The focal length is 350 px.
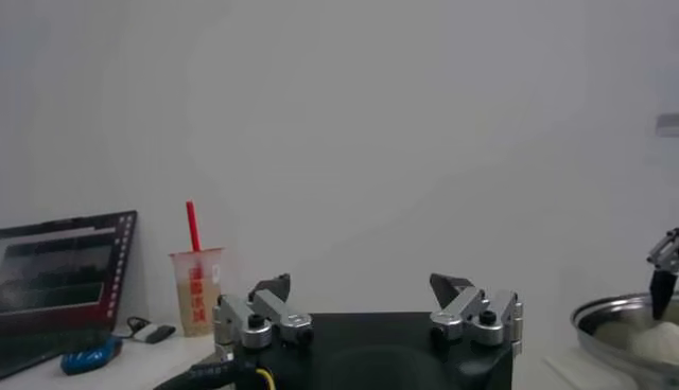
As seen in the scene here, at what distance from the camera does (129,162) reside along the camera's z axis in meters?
0.760

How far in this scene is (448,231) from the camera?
2.110 ft

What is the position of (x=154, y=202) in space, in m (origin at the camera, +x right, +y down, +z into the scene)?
(-0.406, 0.010, 0.747)

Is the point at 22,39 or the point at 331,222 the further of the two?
the point at 22,39

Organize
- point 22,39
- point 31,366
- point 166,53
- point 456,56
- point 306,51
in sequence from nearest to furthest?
point 31,366, point 456,56, point 306,51, point 166,53, point 22,39

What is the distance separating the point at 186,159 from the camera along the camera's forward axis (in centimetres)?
73.8

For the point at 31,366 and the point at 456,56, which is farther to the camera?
the point at 456,56

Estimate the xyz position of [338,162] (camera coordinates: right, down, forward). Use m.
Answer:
(-0.008, -0.069, 0.683)

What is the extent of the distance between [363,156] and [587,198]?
1.327ft

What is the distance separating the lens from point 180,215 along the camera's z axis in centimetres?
73.5

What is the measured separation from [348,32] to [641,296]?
25.18 inches

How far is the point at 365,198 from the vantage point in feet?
2.201

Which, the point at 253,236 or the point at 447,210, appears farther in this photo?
the point at 253,236

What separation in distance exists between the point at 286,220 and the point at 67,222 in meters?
0.508

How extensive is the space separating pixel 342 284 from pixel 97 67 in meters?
0.730

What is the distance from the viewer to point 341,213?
67.8cm

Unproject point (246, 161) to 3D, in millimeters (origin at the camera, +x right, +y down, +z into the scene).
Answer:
(-197, -75, 714)

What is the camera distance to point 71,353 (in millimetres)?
468

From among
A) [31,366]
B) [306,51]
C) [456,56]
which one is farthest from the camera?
[306,51]

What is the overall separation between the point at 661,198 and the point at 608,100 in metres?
0.190

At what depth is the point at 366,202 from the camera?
67.0 cm

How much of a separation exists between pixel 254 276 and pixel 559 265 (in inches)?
22.44

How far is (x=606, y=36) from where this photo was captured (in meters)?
0.612
